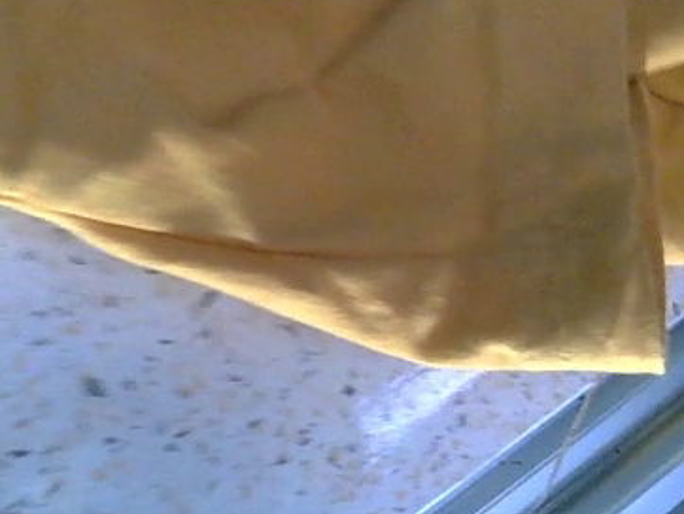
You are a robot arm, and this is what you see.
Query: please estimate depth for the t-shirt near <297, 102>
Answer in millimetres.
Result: 141 millimetres
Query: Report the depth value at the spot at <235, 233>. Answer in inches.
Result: 5.3 inches
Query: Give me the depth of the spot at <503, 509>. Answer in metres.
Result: 0.169 metres
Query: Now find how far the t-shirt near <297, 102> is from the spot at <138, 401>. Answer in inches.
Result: 2.6 inches
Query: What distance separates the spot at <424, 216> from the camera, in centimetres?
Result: 14.1 centimetres
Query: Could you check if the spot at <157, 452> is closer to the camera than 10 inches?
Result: Yes
